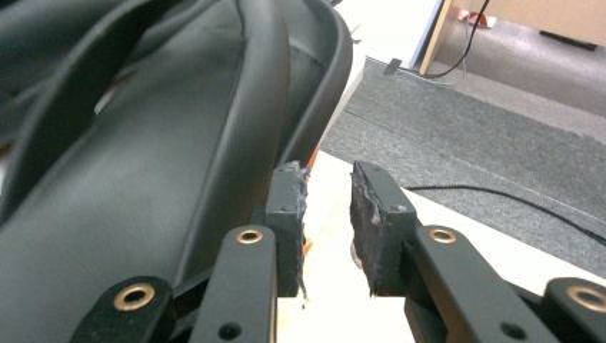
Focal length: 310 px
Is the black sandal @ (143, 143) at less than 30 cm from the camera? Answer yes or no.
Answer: Yes
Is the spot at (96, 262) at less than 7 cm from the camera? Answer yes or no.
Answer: No
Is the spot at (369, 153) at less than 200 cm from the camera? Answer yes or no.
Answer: Yes
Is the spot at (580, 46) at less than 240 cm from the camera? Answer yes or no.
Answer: Yes
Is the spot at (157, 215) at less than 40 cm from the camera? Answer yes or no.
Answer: Yes
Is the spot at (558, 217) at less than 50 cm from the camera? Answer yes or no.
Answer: No
